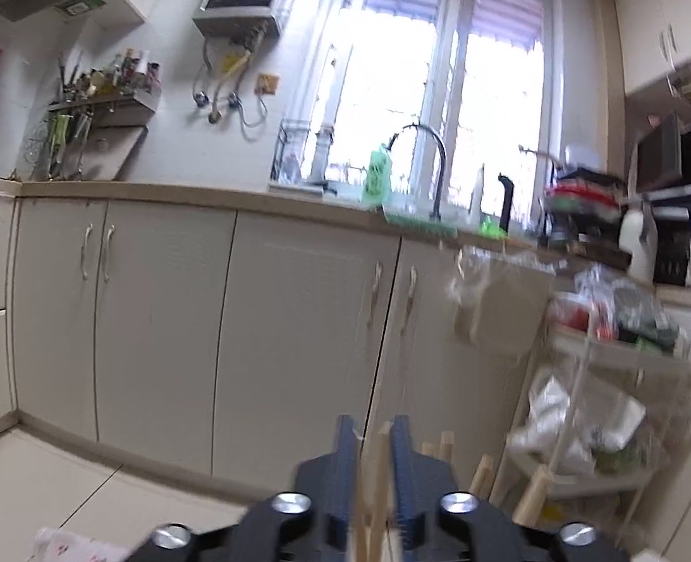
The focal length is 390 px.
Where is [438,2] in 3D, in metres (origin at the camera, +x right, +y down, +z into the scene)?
(0.418, -1.378, 1.508)

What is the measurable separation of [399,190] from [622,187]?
845 millimetres

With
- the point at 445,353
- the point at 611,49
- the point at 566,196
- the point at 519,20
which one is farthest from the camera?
the point at 519,20

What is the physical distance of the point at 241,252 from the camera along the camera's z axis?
2.817ft

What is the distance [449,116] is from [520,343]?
1.113m

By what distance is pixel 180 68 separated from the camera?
53.59 inches

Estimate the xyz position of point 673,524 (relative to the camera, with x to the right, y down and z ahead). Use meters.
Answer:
(0.780, 0.548, 0.535)

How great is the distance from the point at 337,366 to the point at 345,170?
894 mm

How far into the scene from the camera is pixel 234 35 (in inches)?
52.14

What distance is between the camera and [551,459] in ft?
2.056

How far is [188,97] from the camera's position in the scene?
137.0 centimetres

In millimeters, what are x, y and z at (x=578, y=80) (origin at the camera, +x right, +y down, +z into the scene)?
(1002, -932, 1346)

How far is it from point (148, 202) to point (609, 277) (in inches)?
42.73

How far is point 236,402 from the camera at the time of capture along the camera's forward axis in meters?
0.875

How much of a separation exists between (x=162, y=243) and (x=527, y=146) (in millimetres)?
1461

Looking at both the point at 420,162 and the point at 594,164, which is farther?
the point at 420,162

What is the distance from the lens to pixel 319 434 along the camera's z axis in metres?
0.874

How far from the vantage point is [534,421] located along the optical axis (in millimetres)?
675

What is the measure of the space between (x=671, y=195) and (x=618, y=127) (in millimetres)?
509

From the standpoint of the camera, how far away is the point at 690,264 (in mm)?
756

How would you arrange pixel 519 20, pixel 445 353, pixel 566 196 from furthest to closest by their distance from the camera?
pixel 519 20, pixel 566 196, pixel 445 353

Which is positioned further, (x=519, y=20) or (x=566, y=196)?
(x=519, y=20)
